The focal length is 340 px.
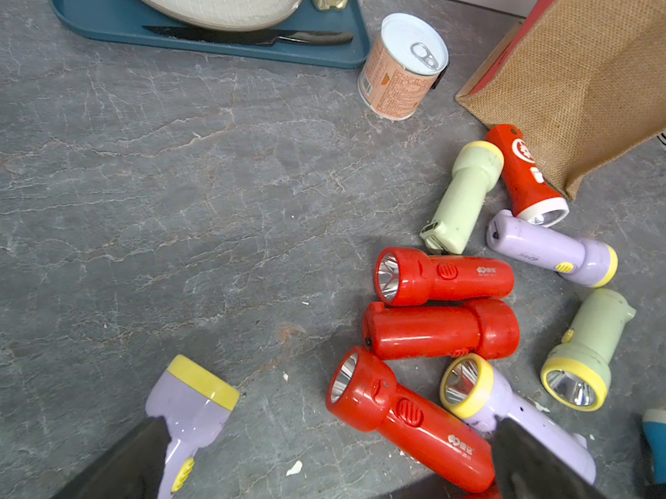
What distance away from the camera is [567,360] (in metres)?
0.29

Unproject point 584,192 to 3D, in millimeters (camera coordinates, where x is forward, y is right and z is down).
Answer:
(434, 321, -68)

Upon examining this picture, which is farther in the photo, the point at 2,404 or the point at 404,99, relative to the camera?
the point at 404,99

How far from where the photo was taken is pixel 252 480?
220mm

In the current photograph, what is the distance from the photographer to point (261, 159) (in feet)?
0.99

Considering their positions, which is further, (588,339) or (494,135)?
(494,135)

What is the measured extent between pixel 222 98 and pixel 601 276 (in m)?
0.40

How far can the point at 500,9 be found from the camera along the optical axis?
570 mm

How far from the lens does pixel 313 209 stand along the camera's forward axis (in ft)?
0.99

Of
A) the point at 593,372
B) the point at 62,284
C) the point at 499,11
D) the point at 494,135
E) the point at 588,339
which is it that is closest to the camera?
the point at 62,284

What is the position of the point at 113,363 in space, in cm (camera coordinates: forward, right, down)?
(21.7, -14.1, 6.9)

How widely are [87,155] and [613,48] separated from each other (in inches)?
18.94

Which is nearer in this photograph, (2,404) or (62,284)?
(2,404)

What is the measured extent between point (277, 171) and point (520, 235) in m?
0.23

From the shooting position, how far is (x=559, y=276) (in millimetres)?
366

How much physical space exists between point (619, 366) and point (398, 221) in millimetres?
266

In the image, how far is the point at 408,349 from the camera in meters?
0.25

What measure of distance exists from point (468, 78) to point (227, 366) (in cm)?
43.4

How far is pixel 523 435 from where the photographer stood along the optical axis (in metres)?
0.08

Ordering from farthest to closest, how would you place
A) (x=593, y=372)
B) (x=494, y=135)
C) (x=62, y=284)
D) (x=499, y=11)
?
1. (x=499, y=11)
2. (x=494, y=135)
3. (x=593, y=372)
4. (x=62, y=284)

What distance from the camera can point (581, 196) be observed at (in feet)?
1.41

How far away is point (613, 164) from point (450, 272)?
1.271ft

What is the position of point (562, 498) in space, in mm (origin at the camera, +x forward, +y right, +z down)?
(68, 45, 46)
